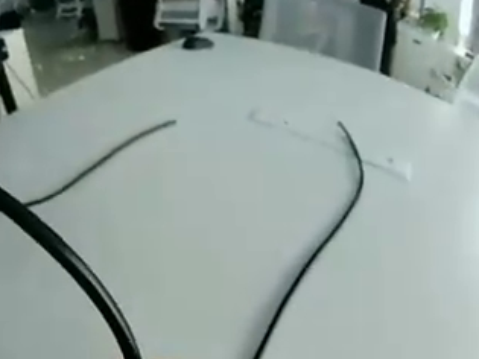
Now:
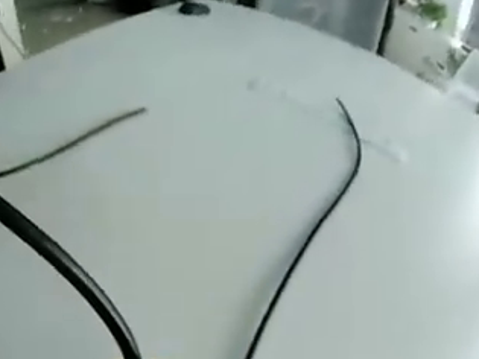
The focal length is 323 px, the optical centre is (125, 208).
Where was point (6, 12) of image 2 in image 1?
[17, 54]
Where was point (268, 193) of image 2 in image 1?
[272, 219]
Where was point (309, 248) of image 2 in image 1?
[314, 270]
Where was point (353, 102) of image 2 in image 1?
[356, 124]
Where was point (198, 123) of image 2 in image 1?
[203, 155]
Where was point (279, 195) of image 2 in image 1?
[282, 220]
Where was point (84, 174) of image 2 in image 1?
[93, 207]
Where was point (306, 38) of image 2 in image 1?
[309, 64]
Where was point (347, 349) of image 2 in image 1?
out of view
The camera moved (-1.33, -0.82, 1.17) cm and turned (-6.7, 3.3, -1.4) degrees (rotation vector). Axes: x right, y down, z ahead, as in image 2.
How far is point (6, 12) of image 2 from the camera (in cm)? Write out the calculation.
Match in image 1: (17, 54)
Lens distortion: too large to triangulate
Estimated depth ≈ 158.7 cm
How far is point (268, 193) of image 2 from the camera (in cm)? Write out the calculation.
Match in image 1: (272, 219)
Lens distortion: too large to triangulate
Estimated depth ≈ 34.2 cm
